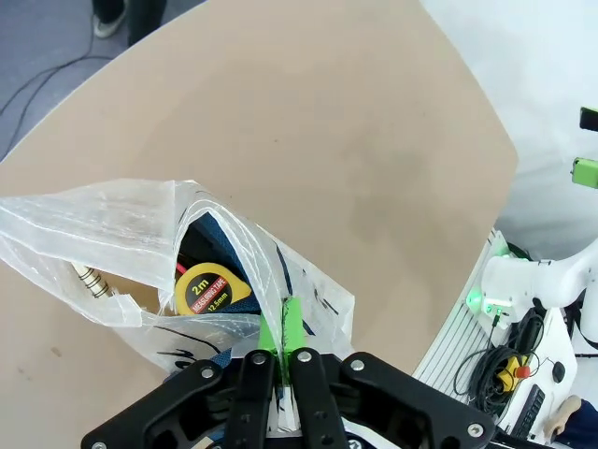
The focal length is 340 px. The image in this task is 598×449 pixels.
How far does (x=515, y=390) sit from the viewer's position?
0.772m

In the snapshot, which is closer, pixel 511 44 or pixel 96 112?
pixel 96 112

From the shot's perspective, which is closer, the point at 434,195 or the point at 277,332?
the point at 277,332

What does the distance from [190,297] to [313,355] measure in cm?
17.2

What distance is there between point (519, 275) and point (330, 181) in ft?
1.785

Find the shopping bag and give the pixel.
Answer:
(112, 224)

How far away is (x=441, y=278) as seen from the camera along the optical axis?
1.640ft

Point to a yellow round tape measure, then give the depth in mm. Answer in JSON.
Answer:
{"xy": [206, 290], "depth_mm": 257}

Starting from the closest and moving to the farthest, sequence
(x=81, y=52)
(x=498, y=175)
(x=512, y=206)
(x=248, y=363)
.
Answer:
(x=248, y=363) < (x=498, y=175) < (x=81, y=52) < (x=512, y=206)

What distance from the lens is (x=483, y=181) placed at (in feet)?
1.866

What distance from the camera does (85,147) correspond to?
0.295 meters

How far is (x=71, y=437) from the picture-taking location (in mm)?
267

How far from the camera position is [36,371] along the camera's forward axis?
0.853 ft

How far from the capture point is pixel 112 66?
0.306 meters

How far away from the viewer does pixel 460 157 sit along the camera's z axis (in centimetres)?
53.7

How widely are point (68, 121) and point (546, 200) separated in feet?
4.972

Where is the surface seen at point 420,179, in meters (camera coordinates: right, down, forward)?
(0.183, -0.075, 0.486)

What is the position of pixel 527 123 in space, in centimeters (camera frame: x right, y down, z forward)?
(82.2, -37.7, 98.0)

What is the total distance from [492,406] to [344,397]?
0.958 m
